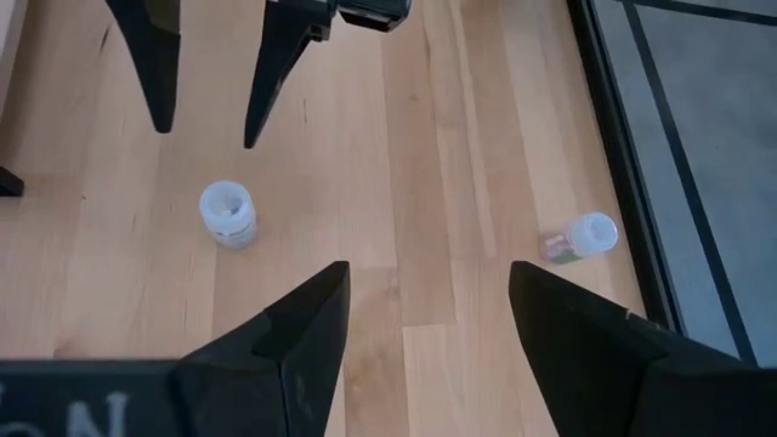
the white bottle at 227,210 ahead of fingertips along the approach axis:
0.14 m
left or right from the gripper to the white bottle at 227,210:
left
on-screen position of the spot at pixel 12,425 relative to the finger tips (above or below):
below
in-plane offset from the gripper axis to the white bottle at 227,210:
left 0.11 m / down 0.03 m
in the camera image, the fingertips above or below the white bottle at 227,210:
below
